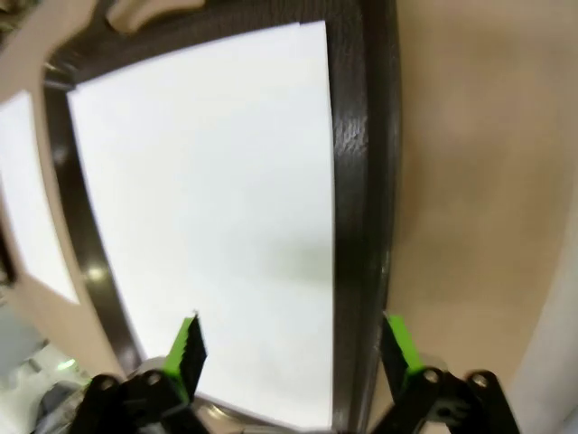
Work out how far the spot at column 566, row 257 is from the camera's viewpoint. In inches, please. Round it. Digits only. 5
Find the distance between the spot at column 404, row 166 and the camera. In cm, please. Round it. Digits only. 15
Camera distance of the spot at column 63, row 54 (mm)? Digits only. 192
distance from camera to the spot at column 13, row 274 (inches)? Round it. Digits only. 21
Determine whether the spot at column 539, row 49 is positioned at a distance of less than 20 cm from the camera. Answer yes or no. yes
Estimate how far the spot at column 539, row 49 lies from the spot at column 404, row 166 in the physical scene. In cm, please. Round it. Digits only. 9
